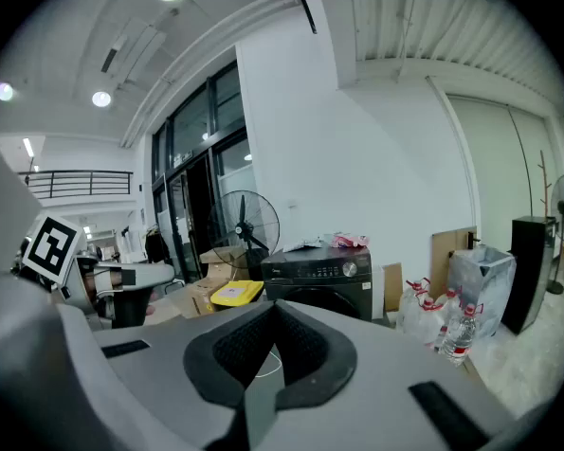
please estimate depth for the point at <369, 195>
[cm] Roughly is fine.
It's about 122 cm away.

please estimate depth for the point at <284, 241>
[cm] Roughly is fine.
It's about 156 cm away.

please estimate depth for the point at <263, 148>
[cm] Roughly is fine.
It's about 155 cm away.

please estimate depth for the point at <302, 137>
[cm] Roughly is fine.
It's about 138 cm away.

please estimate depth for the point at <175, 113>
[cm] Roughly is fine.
It's about 276 cm away.

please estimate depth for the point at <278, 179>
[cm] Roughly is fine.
It's about 153 cm away.

